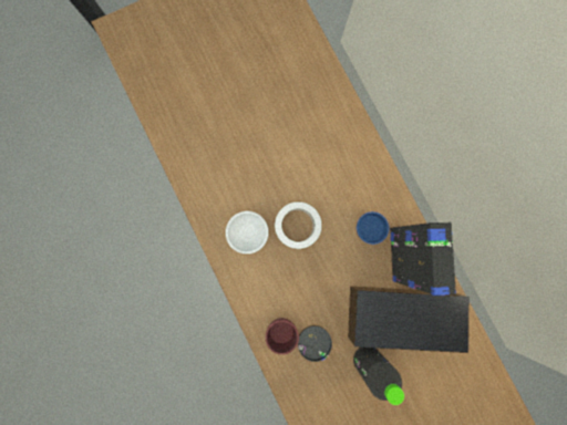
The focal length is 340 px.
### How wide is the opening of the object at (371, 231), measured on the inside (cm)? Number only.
6.8

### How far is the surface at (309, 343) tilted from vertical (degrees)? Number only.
90

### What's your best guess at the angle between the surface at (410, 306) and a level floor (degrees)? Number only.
0

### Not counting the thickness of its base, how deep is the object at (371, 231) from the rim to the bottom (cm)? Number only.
1.8

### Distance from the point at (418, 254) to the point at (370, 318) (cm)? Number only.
17.4

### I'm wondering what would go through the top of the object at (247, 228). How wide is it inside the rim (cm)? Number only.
8.6

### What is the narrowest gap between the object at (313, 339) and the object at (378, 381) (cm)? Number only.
5.6

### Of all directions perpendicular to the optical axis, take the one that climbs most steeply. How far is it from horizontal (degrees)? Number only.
5

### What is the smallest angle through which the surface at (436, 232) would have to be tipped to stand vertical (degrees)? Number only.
88

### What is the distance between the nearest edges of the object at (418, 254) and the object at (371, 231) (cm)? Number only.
1.0

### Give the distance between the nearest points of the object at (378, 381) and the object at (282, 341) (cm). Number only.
13.8

